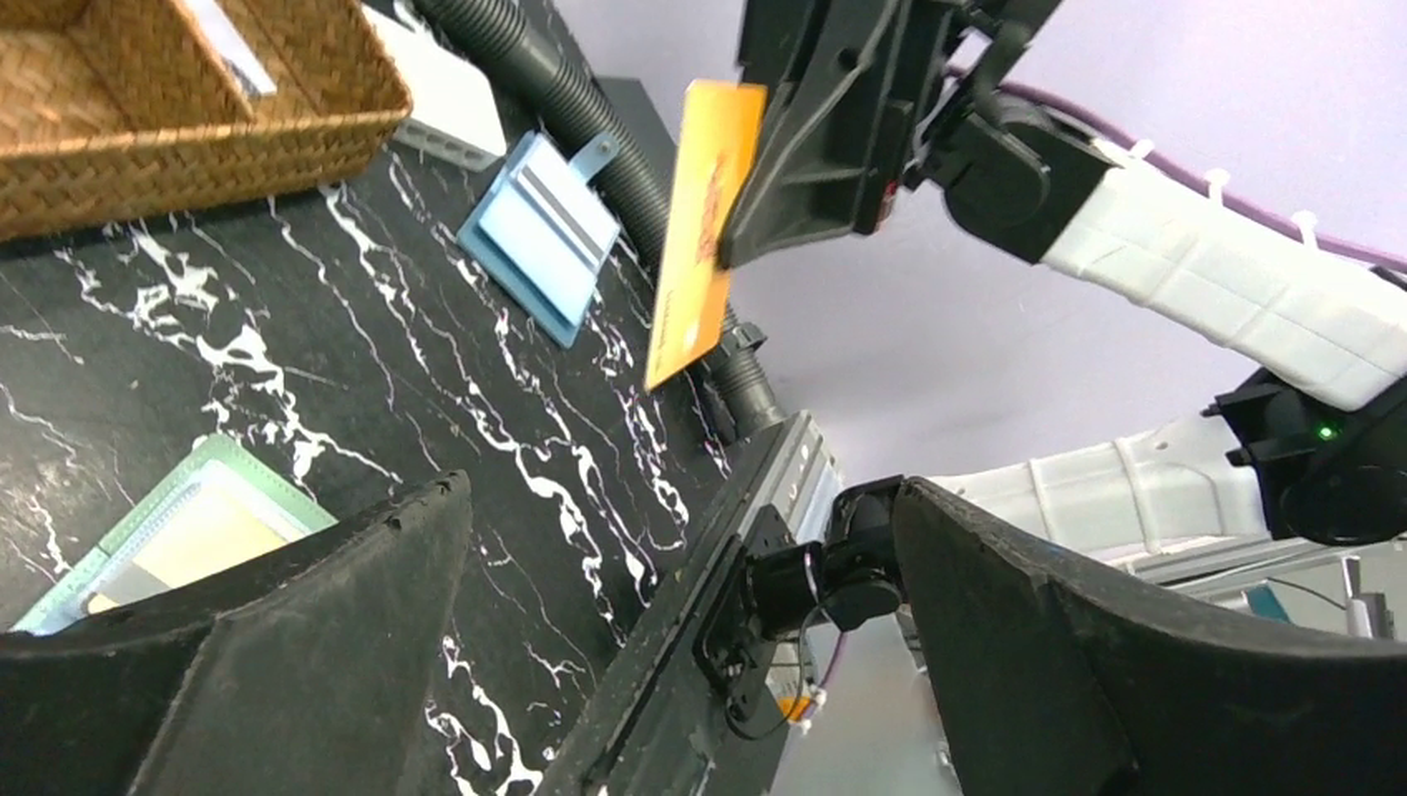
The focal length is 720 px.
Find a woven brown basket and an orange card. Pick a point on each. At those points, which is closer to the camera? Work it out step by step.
Woven brown basket: pixel (115, 141), depth ≈ 22.7 cm
Orange card: pixel (720, 131), depth ≈ 20.2 cm
Compare the depths: 20.2 < 22.7
Answer: orange card
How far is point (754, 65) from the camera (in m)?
0.246
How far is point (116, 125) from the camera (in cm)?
29.1
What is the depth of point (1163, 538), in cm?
42.1
